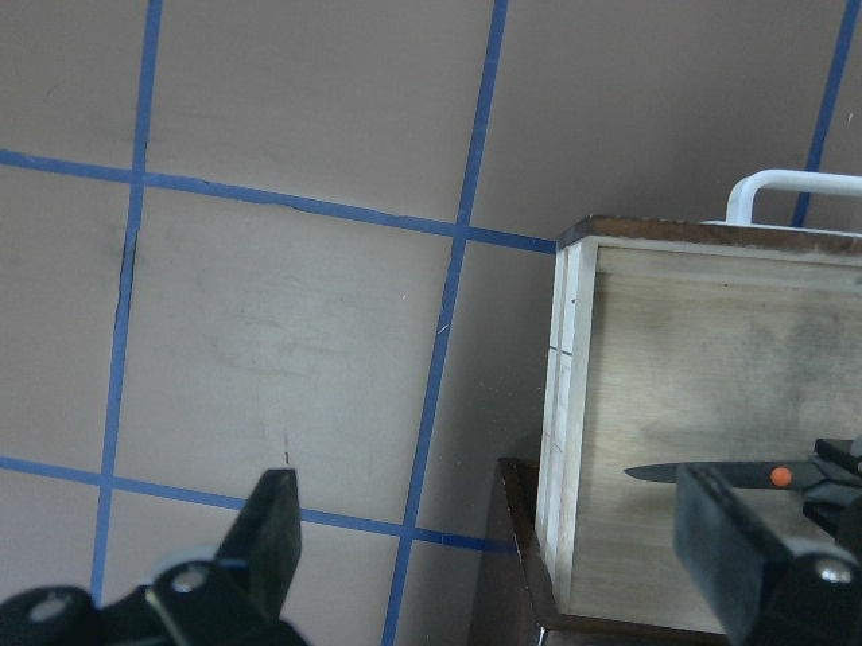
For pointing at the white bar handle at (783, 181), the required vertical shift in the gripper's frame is up.
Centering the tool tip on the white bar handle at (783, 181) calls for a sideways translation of 18 centimeters to the right.
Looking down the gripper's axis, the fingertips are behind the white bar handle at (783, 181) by 22 centimeters.
